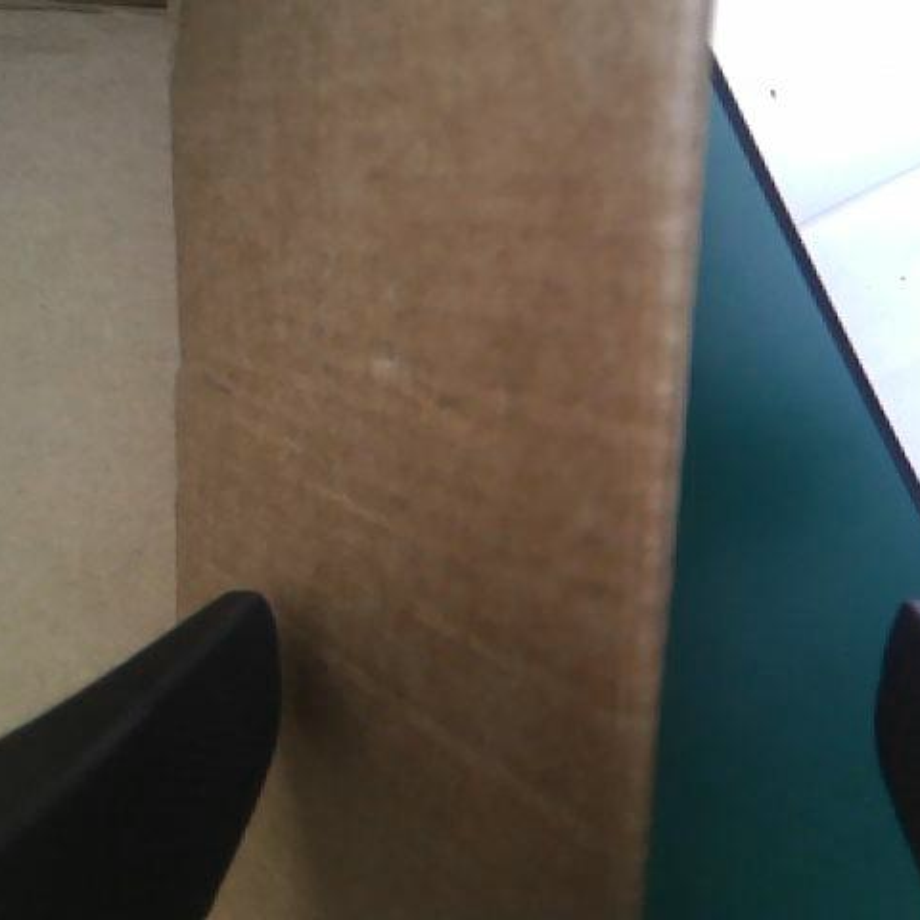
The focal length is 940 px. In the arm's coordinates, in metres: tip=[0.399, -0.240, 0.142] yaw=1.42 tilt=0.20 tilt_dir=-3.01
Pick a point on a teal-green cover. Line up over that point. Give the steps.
Teal-green cover: at (805, 541)
Going straight down, the gripper lands at: (596, 515)
Error right in the image ≈ 0.042 m
Error up in the image ≈ -0.005 m
Image right, in the arm's axes = (cos(yaw), sin(yaw)) = (cos(1.42), sin(1.42)) = (0.150, 0.989)
Image up, in the arm's axes = (-sin(yaw), cos(yaw)) = (-0.989, 0.150)
Move = error right * image right + error up * image up = 0.042 * (0.150, 0.989) + (-0.005) * (-0.989, 0.150) = (0.011, 0.041) m
Goal = tip + move = (0.399, -0.240) + (0.011, 0.041) = (0.410, -0.199) m
Distance to move = sqrt(0.011^2 + 0.041^2) = 0.042 m
Already lined up (within 0.02 m)? 0.042 >= 0.02, so no
